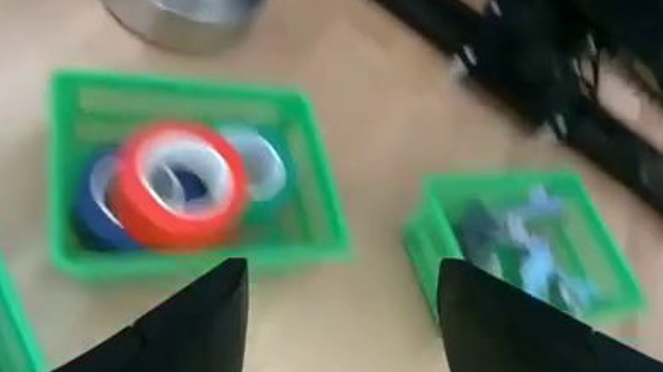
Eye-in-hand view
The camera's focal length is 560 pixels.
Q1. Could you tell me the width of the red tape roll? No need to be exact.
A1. Roughly 61 millimetres.

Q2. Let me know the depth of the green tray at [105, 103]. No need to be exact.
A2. Estimated at 313 millimetres.

